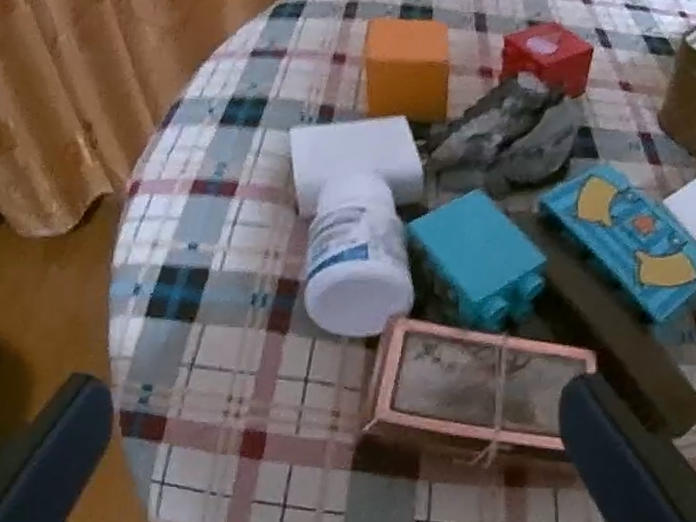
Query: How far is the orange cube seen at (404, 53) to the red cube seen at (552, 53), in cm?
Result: approximately 7.8 centimeters
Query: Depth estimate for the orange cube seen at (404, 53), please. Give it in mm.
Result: approximately 240 millimeters
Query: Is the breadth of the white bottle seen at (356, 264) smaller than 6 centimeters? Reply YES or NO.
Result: YES
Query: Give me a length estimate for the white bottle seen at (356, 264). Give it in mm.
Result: approximately 61 millimeters
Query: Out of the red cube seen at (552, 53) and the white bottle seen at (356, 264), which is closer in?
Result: the white bottle
